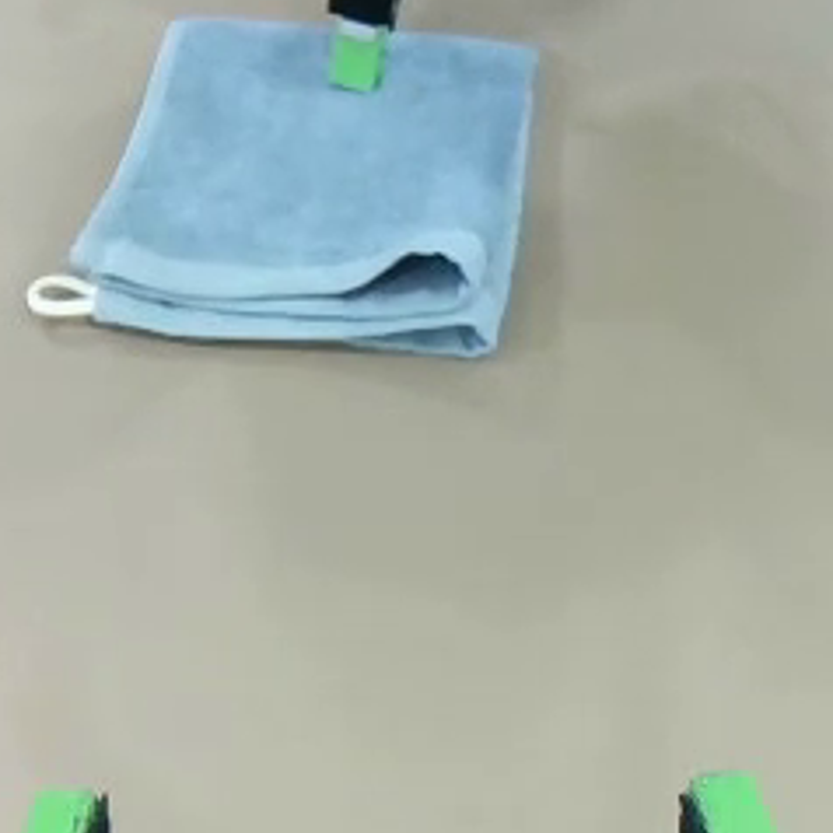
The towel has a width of 7 in.
